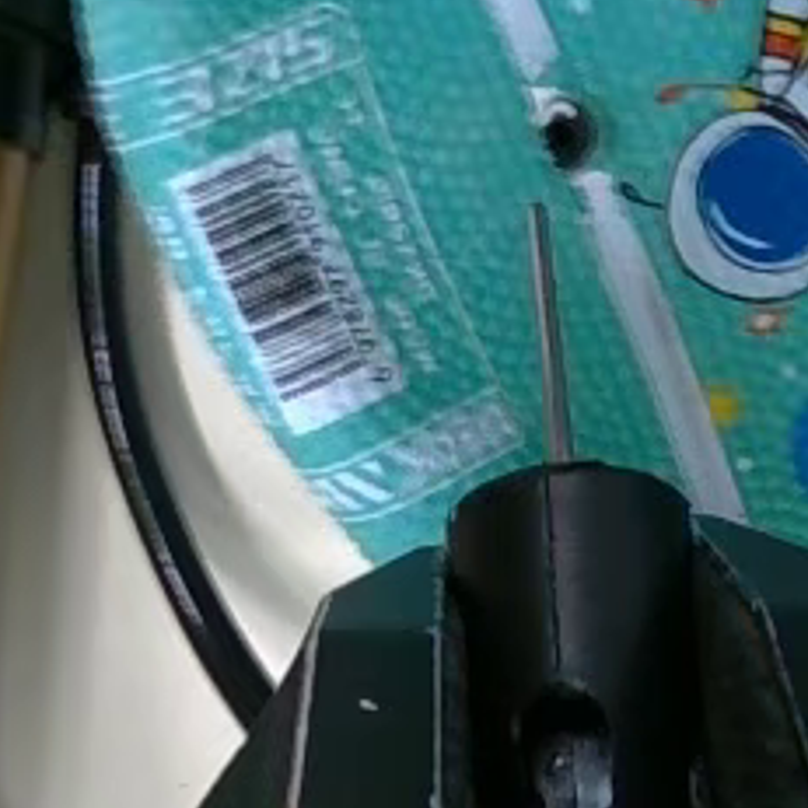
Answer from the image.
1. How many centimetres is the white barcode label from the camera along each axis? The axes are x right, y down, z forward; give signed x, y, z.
(-1.7, -2.8, 13.5)
